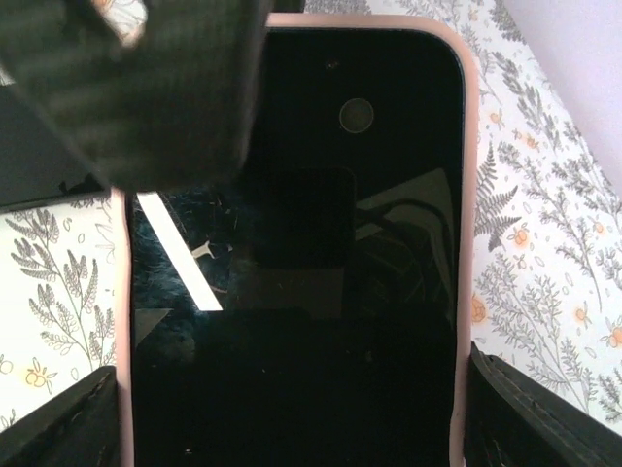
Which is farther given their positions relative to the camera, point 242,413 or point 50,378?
point 50,378

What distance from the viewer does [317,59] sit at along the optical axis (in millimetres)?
85

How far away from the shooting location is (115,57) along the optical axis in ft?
0.125

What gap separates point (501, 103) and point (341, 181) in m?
0.349

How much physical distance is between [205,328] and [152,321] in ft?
0.036

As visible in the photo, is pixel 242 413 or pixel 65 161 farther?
pixel 65 161

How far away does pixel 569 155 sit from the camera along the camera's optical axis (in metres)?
0.393

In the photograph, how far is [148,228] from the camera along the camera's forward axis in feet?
0.273

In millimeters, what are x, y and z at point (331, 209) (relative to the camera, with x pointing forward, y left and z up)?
(88, -4, 5)

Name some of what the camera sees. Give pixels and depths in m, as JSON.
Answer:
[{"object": "pink case", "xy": [467, 195], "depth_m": 0.089}]

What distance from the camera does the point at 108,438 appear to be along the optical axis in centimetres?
8.2

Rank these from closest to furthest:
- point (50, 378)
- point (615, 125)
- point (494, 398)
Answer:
point (494, 398) → point (50, 378) → point (615, 125)

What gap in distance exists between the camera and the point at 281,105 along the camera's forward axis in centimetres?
8.6

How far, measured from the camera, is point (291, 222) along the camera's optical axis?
8.7 cm

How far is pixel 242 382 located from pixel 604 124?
1.457 feet

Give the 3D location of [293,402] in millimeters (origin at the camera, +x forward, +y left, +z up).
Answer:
(87, 4, -35)

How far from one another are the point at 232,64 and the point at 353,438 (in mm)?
78

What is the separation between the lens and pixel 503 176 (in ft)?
1.158
